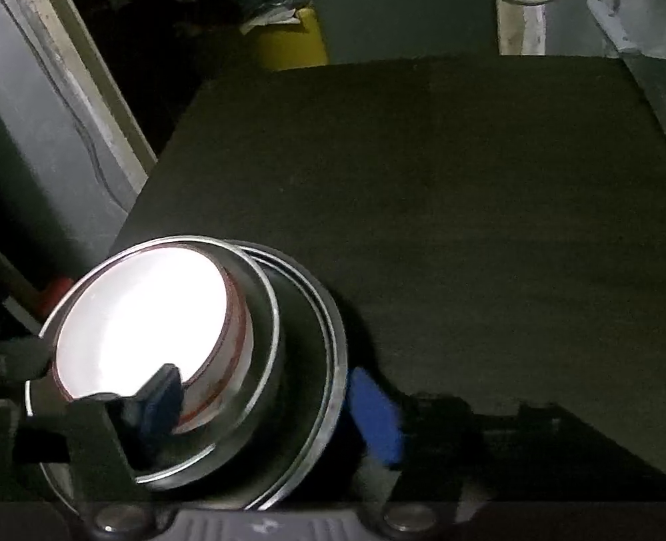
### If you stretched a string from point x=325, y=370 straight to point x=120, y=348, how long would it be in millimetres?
~83 millimetres

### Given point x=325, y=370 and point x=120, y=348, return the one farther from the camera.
point x=325, y=370

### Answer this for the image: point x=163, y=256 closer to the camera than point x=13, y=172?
yes

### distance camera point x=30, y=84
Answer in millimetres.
~725 millimetres

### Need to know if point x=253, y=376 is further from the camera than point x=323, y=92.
no

